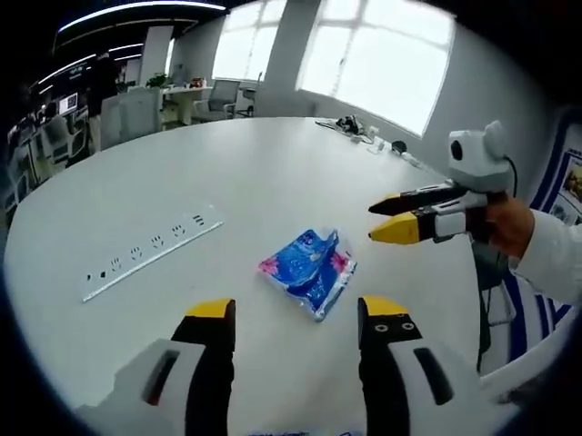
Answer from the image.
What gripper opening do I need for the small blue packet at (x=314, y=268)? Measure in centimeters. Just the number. 10.9
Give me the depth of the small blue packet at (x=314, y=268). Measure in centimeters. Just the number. 25.4
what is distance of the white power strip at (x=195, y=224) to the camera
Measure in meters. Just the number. 0.291
